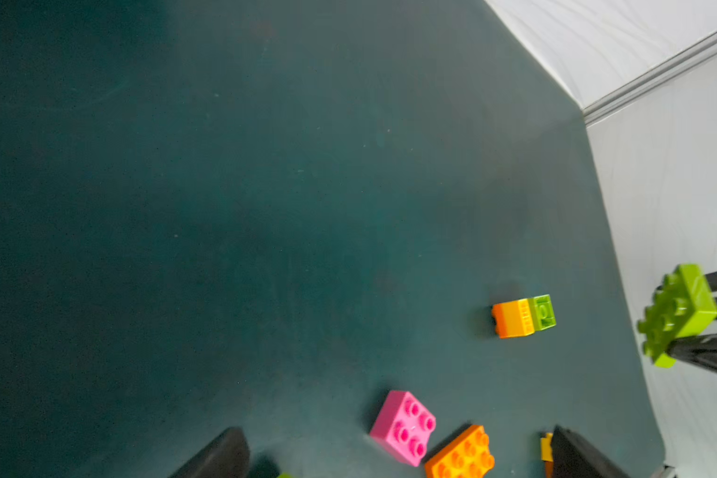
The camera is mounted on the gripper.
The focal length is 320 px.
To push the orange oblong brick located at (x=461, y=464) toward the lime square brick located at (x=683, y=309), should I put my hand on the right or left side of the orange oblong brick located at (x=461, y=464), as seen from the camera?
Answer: left
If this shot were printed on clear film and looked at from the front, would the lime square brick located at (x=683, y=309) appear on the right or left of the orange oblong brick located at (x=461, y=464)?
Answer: right
